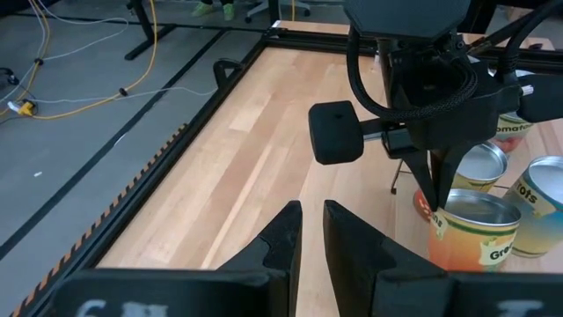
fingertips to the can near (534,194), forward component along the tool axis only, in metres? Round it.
Still 0.15 m.
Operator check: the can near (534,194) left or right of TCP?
I'm going with right.
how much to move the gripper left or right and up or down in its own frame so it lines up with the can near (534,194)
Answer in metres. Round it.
Shift 0.23 m to the right and 0.07 m down.
